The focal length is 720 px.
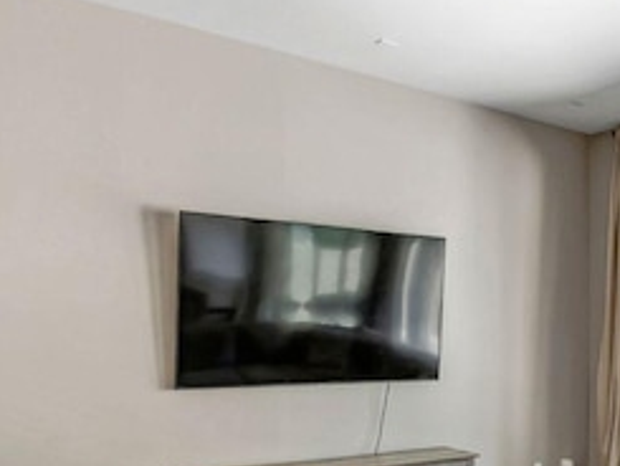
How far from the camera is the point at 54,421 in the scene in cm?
378

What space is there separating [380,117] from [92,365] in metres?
2.26

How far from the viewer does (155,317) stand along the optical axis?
159 inches

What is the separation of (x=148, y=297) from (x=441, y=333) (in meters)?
1.83

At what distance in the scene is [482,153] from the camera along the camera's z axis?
16.8 ft

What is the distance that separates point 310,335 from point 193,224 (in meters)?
0.87

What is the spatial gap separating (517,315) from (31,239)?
10.1ft

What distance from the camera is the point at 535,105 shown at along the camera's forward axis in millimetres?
5010

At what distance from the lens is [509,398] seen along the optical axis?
16.2ft

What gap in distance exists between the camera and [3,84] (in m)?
3.95

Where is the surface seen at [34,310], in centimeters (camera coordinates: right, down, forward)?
(-126, 40, 383)

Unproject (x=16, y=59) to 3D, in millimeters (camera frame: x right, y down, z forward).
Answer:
(-1305, -769, 3983)

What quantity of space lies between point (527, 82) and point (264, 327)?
2268 mm

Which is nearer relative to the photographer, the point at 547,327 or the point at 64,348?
the point at 64,348

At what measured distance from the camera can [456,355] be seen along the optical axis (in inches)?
189

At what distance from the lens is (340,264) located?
14.2 feet

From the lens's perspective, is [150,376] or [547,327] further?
[547,327]

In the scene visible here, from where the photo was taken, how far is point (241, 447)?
410 cm

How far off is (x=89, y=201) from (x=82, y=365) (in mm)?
822

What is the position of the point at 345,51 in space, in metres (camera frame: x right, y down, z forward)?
(0.25, -1.02, 4.42)

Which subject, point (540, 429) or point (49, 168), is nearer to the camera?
point (49, 168)
